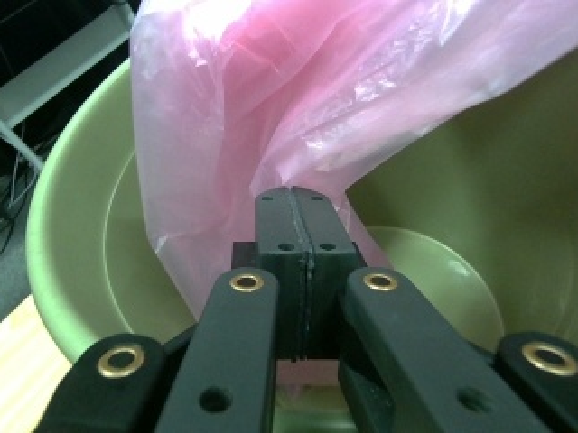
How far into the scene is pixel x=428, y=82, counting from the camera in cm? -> About 12.1 cm
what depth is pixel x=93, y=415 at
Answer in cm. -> About 4.7 cm
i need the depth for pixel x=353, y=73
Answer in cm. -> About 12.4 cm
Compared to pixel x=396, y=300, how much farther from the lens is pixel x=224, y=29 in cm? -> About 5.8 cm
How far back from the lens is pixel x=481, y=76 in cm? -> About 11.7 cm
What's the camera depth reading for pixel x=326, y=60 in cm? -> About 13.5 cm
